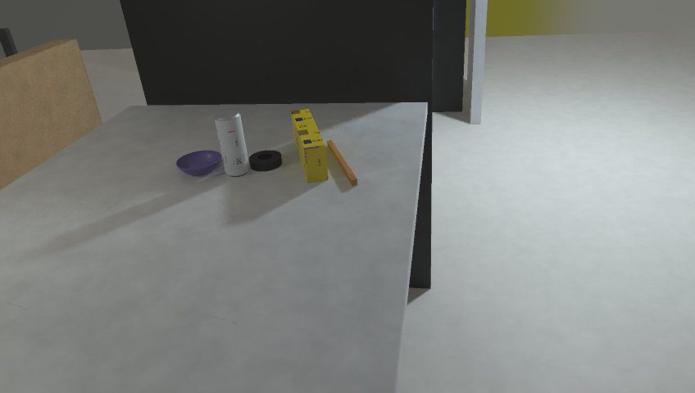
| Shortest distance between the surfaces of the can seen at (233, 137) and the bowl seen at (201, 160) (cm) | 1.2 |
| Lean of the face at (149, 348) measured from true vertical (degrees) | 90 |
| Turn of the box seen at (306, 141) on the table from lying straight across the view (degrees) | 78 |
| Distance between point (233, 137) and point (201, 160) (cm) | 15.6 |
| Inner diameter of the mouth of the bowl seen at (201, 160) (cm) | 9.6 |
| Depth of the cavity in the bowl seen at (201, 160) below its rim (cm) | 2.1 |
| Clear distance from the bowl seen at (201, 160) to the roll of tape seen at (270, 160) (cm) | 6.0 |
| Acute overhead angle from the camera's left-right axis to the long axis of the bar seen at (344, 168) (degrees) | 75 |
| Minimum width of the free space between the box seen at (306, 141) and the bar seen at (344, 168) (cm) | 2.8 |
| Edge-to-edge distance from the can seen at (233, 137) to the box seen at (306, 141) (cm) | 11.3 |
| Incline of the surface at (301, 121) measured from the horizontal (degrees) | 0 |
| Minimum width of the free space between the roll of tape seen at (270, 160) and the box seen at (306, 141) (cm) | 4.1 |
